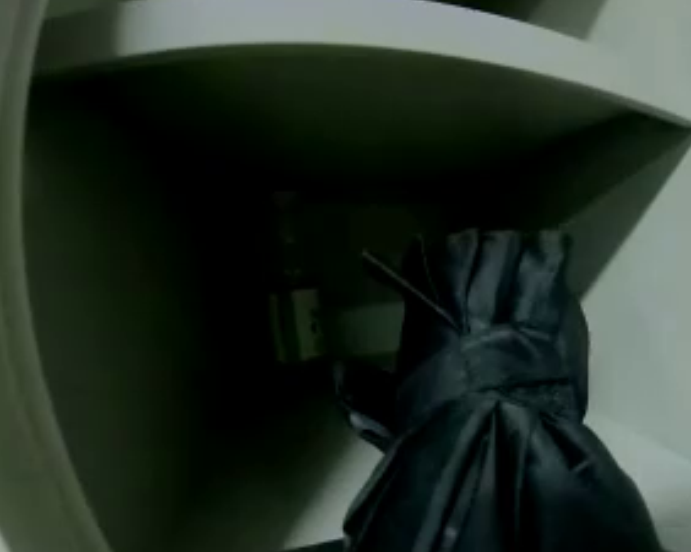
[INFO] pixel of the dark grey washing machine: Dark grey washing machine not found.
[INFO] pixel of the inner shelf: (358, 38)
